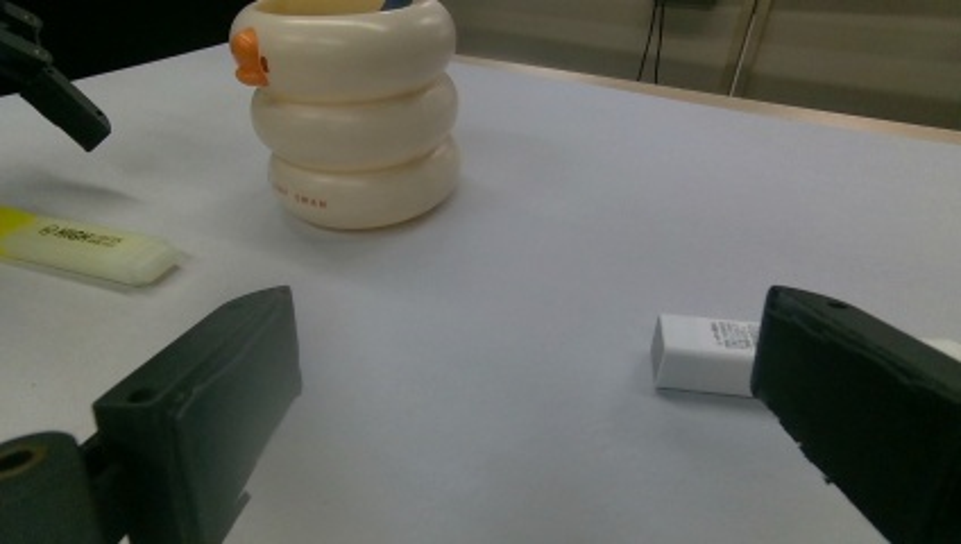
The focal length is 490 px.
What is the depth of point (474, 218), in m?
0.26
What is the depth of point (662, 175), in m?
0.29
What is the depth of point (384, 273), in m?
0.22
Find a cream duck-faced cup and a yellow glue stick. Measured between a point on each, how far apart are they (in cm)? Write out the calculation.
Cream duck-faced cup: at (341, 62), depth ≈ 19.5 cm
Yellow glue stick: at (91, 250), depth ≈ 21.3 cm
Offset in the image plane ≈ 13.6 cm
Depth offset = 21.3 - 19.5 = 1.8 cm
Straight-line distance = √(offset in the image plane² + depth offset²) = √(13.6² + 1.8²) = 13.7 cm
